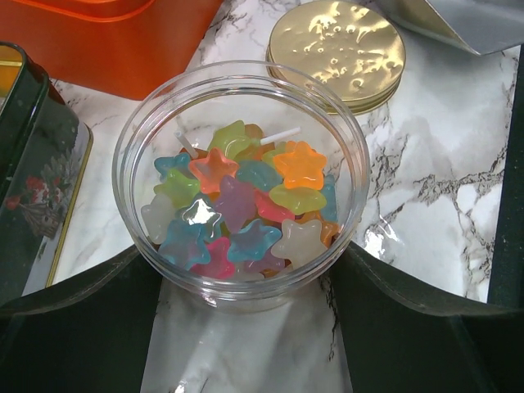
> Is the gold lid near (339,42) less than 30 cm from the gripper's fingertips? Answer in JSON.
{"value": true}
> Along the approach vector, what's the offset from the TCP to the orange tray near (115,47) in cm? Answer in JSON.
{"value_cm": 7.3}
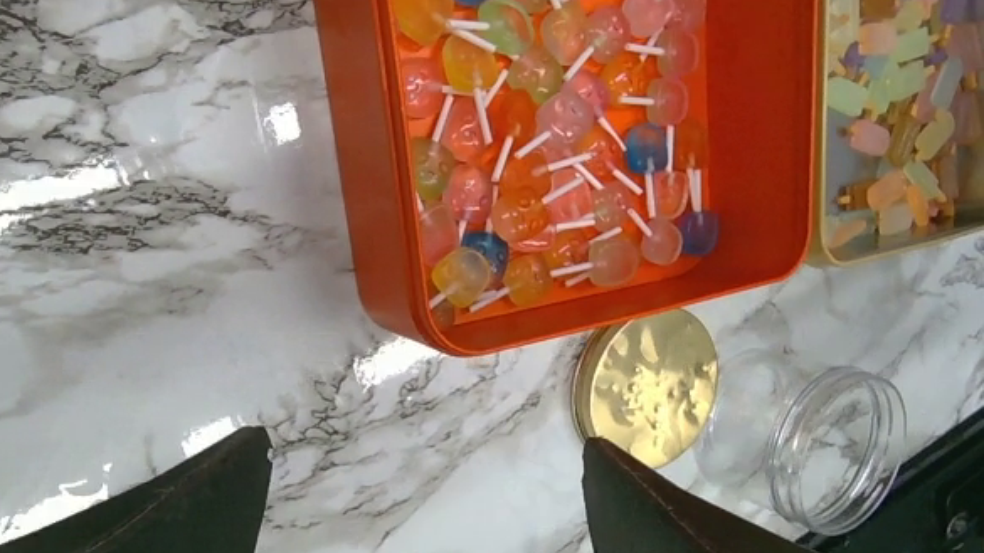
> Is the orange tray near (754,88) less than 40 cm from the gripper's fingertips? Answer in JSON.
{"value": true}
> Along the approach vector, what's the offset from the TCP to the gold tin near (645,382) in cm? Answer in JSON.
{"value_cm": 11.6}
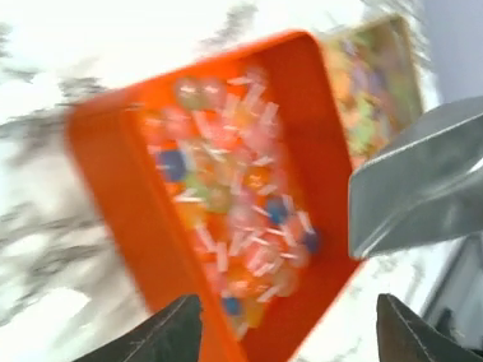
> Is the metal scoop less than 35 cm from the gripper's fingertips? Answer in JSON.
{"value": true}
> Along the approach vector, what's the offset from the TCP to the orange tray near (108,126) in cm? Answer in JSON.
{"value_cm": 11.1}
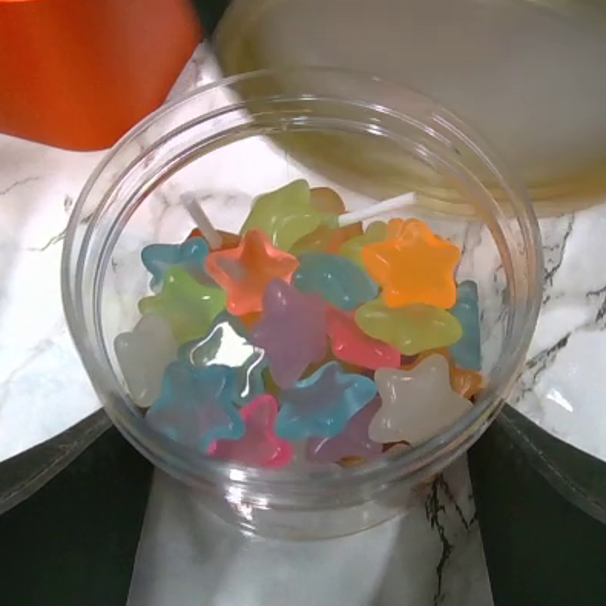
> Is the orange tray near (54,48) less than 4.7 cm from the gripper's fingertips? Answer in JSON.
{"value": false}
